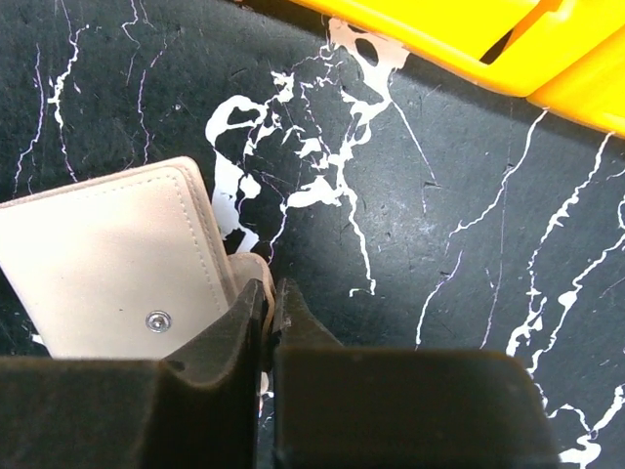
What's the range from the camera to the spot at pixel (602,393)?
7.7 in.
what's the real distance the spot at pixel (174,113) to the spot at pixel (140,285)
2.4 in.
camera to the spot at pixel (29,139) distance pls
5.5 in.
